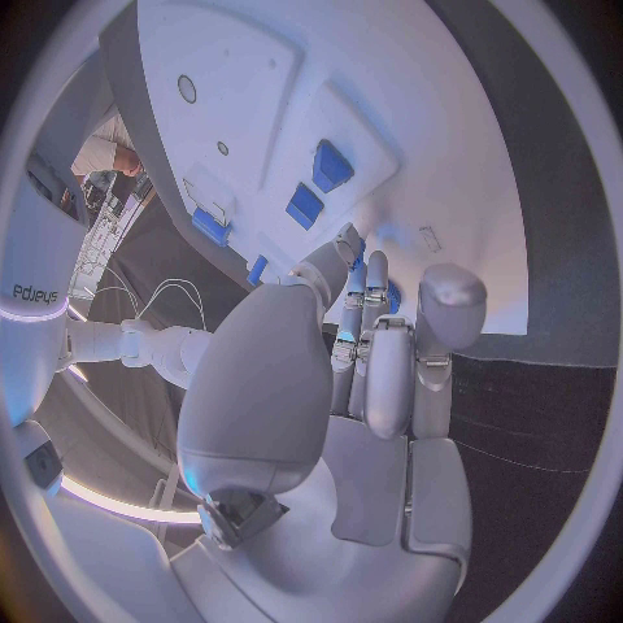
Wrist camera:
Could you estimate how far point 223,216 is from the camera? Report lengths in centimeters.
19.6 cm.
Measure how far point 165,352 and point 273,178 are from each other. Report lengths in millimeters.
370 mm.
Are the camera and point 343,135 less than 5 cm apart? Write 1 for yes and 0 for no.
0
